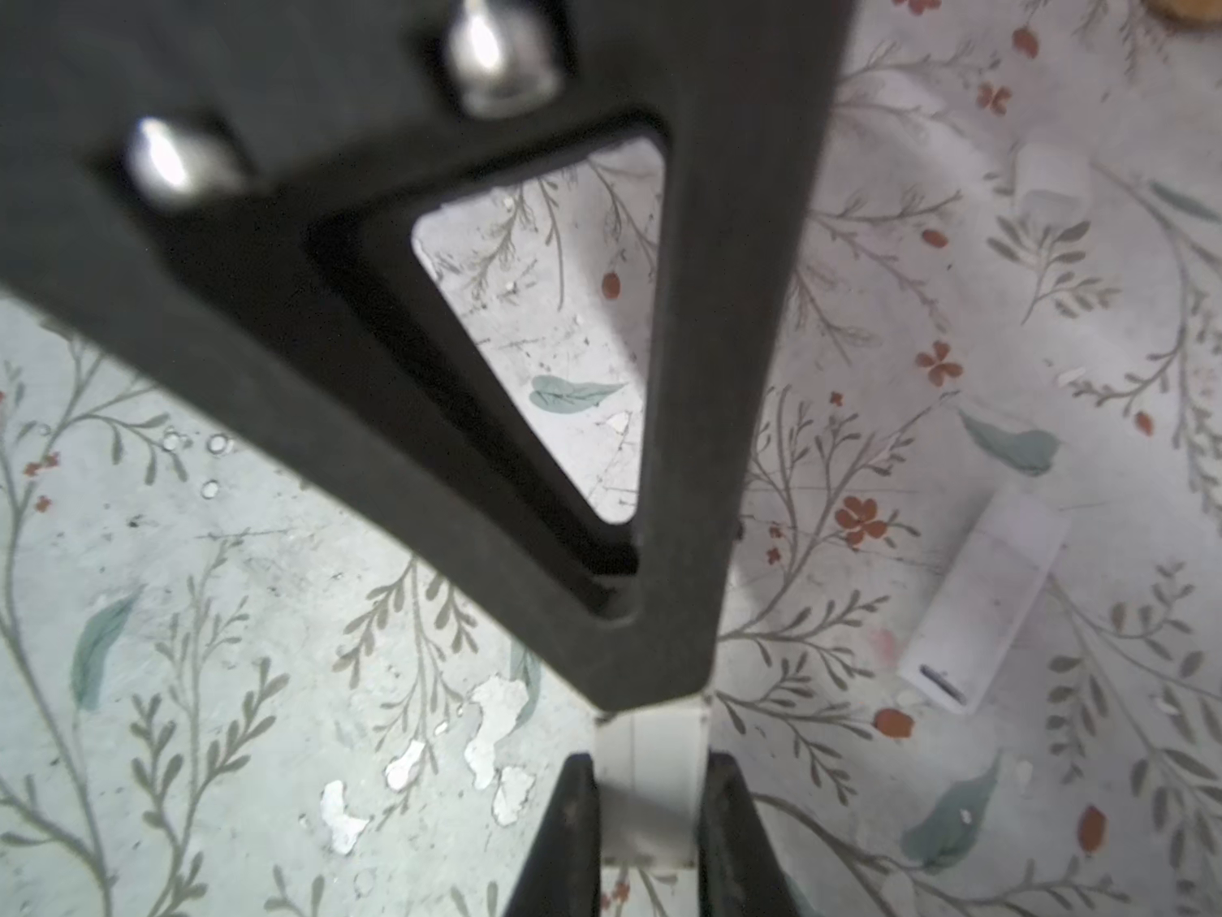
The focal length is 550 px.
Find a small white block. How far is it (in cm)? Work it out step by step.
Pixel: (989, 590)
Edge pixels: (931, 699), (1035, 499)
Size in pixels = sqrt((1035 - 931)^2 + (699 - 499)^2) = 225 px
True size: about 5.5 cm
Depth = focal length * true size / size in pixels = 550 * 5.5 / 225 = 13.4 cm
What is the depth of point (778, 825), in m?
0.127
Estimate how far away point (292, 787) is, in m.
0.128
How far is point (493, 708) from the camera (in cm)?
13.3
